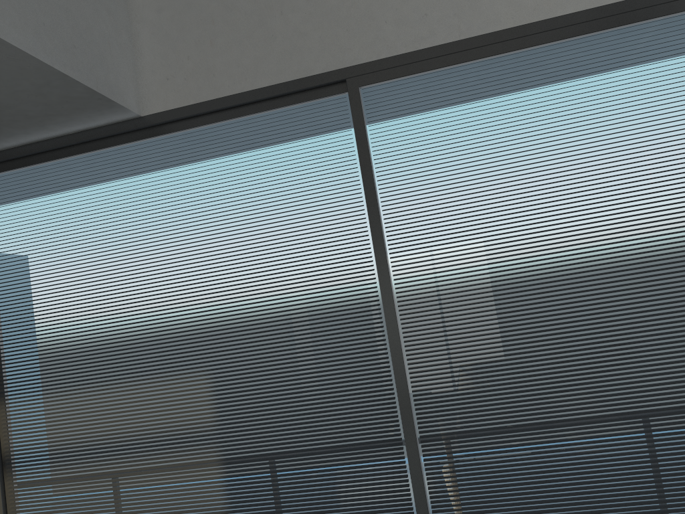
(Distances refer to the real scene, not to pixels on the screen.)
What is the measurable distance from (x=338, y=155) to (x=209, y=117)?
25.0 inches

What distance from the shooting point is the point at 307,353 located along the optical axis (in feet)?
8.37

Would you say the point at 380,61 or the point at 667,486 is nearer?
the point at 667,486

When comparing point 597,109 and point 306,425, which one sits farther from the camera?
point 306,425

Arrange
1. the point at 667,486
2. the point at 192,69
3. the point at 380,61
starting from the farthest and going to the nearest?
the point at 192,69
the point at 380,61
the point at 667,486

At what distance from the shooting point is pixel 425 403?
2.41 m

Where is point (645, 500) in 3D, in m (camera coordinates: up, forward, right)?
(-0.91, 2.22, 1.14)

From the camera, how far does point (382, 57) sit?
254 cm

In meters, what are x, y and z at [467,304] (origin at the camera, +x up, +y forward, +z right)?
(-0.19, 2.40, 0.51)

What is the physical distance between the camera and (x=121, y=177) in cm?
279

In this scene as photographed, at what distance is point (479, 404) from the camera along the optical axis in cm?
237

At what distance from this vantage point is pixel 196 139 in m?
2.73

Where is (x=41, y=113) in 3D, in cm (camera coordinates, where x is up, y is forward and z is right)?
(62, 256, -130)

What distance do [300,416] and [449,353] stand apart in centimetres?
69

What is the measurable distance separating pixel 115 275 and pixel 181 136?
717 mm

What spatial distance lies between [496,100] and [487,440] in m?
1.37

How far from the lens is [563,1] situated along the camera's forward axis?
7.88ft

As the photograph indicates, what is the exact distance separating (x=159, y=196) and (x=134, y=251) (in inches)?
11.4

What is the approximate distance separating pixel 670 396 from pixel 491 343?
0.68m

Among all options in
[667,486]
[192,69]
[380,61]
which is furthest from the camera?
[192,69]

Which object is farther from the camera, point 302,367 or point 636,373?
point 302,367

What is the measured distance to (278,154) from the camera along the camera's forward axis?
264cm

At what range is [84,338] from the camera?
275cm
